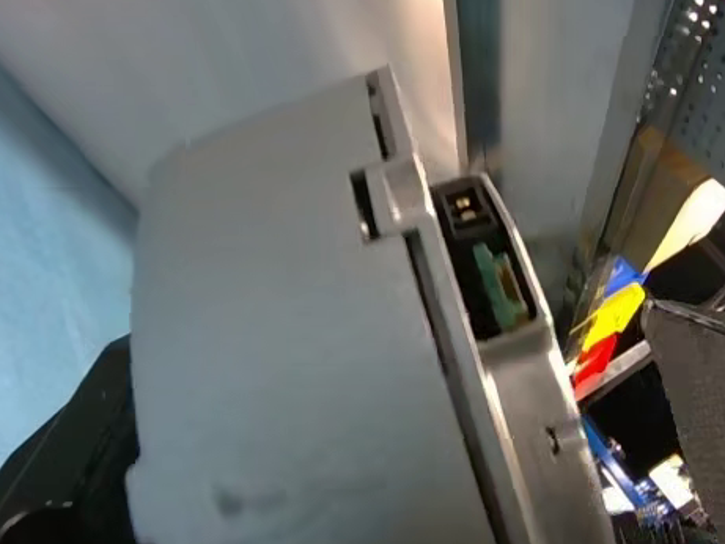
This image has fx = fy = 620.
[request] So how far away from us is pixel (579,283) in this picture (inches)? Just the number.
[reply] 29.5
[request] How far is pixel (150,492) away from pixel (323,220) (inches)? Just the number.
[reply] 1.3
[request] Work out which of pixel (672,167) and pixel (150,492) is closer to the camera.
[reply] pixel (150,492)
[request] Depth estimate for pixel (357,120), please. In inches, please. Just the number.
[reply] 3.0
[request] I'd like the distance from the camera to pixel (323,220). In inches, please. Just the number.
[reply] 2.7
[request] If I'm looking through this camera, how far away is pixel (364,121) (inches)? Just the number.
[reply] 3.0
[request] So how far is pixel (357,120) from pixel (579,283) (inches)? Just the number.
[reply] 28.6
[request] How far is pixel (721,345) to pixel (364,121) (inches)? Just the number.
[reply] 2.1
